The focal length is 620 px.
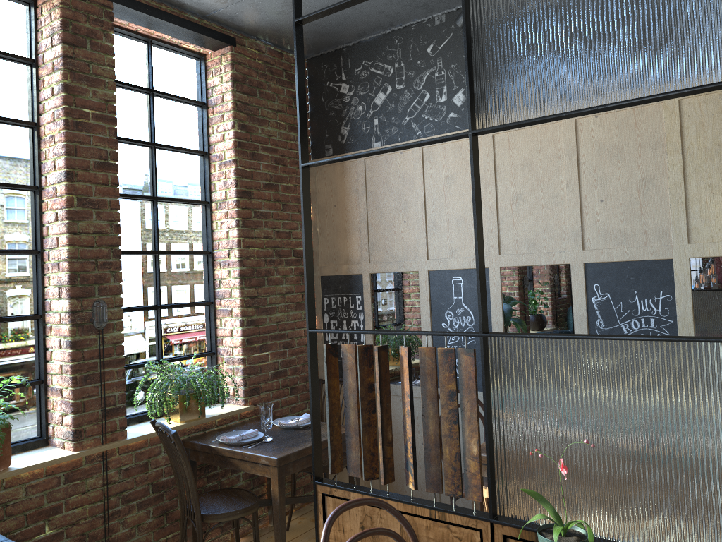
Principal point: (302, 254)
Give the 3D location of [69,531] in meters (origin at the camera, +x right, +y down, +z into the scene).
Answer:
(-1.14, 1.36, 3.06)

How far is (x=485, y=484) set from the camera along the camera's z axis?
11.3 ft

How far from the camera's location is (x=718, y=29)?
1.64 meters

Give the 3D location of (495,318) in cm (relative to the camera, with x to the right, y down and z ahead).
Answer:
(118, 39, 380)

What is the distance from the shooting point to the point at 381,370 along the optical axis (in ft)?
7.45

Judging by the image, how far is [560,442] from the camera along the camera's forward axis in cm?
190

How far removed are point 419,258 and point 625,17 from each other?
2453mm

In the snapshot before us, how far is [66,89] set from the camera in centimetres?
319

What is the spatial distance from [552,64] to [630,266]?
1856 mm

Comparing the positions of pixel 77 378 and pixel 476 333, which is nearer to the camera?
pixel 476 333

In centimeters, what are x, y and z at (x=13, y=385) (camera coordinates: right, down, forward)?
(-133, 60, 286)

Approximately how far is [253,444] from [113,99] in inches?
80.8

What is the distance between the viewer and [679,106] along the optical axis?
10.5 ft

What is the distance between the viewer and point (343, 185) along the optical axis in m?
4.53

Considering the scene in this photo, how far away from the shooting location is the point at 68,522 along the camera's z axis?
10.0 ft

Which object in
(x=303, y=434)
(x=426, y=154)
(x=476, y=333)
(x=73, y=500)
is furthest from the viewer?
(x=426, y=154)

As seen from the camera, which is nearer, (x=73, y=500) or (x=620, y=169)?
(x=73, y=500)

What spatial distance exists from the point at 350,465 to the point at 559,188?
2.13 m

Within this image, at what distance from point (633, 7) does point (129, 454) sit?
303 centimetres

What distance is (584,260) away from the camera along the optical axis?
348 centimetres

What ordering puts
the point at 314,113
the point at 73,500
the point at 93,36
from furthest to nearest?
the point at 314,113, the point at 93,36, the point at 73,500

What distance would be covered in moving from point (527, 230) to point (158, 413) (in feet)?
7.92

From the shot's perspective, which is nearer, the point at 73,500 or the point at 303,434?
the point at 73,500
